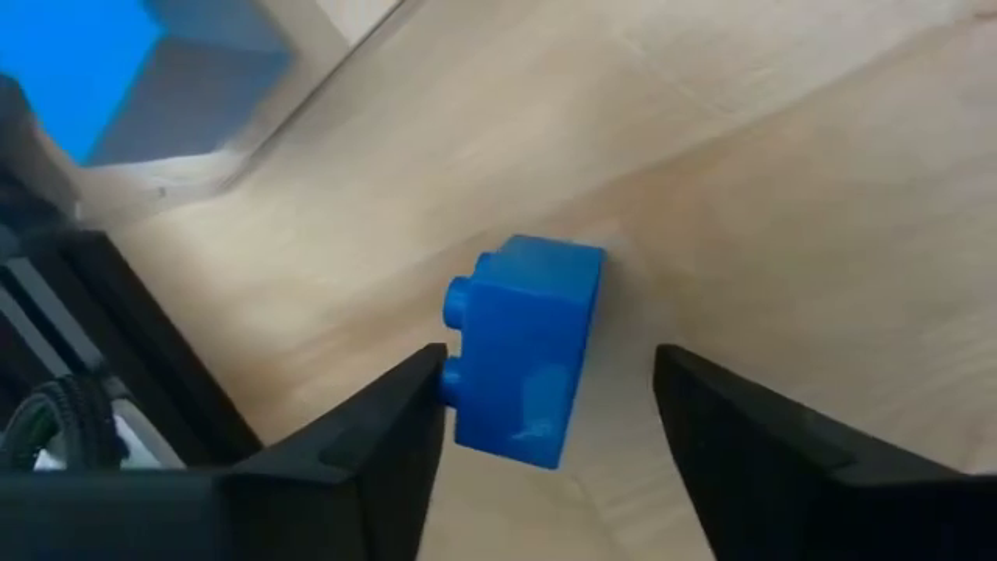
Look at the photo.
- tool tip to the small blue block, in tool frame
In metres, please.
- 0.006 m to the left; 0.015 m up; 0.025 m back
